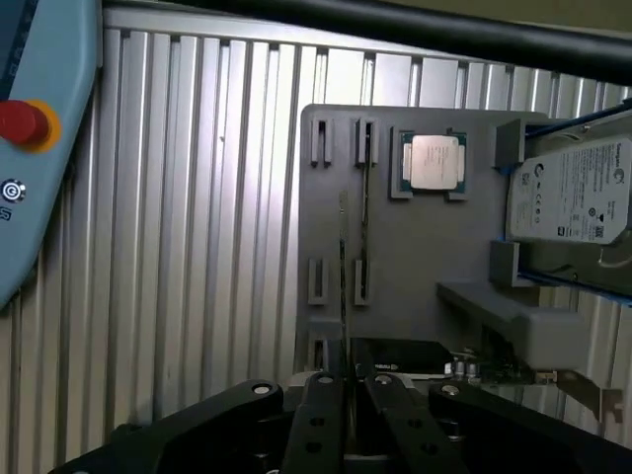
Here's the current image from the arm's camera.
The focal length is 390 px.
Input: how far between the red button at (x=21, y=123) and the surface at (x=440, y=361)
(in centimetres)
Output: 32.2 centimeters
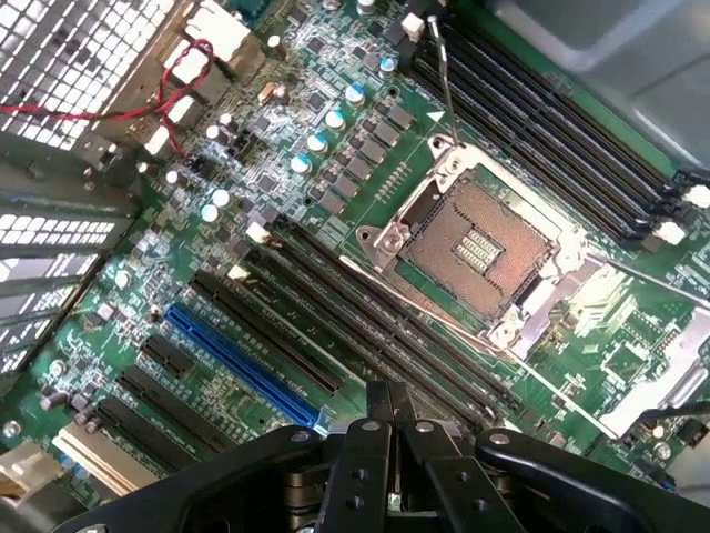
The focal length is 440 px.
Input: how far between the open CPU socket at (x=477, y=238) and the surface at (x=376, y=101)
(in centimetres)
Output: 8.2 centimeters
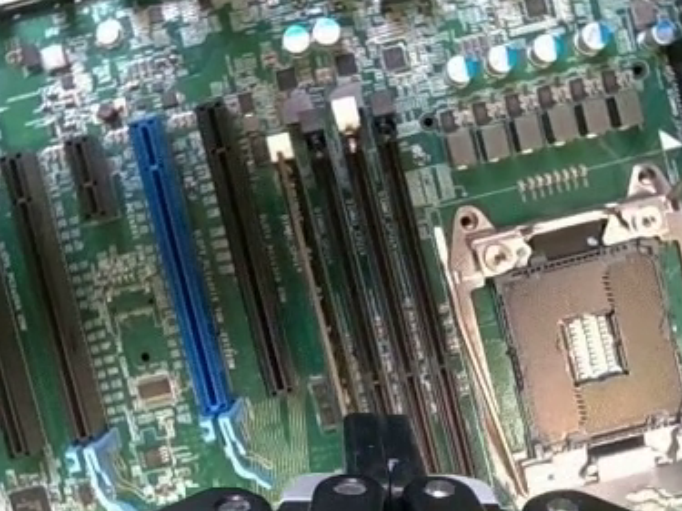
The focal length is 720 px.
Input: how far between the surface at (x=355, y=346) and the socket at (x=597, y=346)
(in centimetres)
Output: 7.5 centimeters
